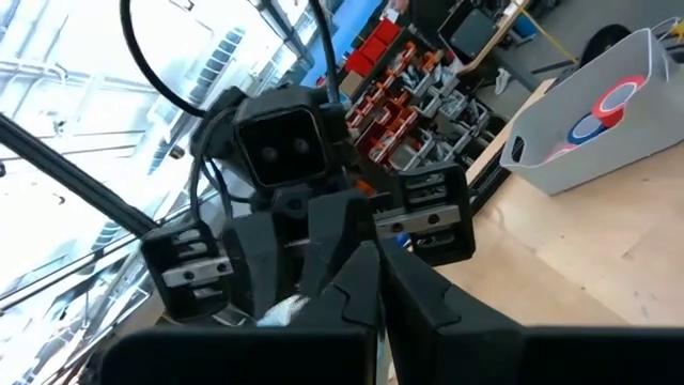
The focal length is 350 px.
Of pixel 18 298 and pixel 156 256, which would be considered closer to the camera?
pixel 156 256

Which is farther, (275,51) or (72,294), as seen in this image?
(275,51)

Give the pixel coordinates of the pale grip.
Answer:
(284, 310)

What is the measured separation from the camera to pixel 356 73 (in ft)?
7.295

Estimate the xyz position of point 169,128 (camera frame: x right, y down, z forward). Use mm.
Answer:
(-1943, -742, 3855)

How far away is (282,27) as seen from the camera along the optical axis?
13.952 ft

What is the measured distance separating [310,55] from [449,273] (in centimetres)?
446.3

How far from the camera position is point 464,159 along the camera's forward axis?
224.9 cm

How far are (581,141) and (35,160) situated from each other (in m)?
0.882

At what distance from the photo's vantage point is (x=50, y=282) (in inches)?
132.74

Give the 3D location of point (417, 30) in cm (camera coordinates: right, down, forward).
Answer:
(47.5, -105.3, 220.6)

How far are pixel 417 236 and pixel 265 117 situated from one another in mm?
107

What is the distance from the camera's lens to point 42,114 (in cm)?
266.1

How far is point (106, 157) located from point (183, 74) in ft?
3.838

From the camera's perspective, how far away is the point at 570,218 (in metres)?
0.427

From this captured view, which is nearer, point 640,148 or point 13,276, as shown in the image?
point 640,148

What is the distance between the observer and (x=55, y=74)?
2575 millimetres

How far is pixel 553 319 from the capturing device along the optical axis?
356 mm
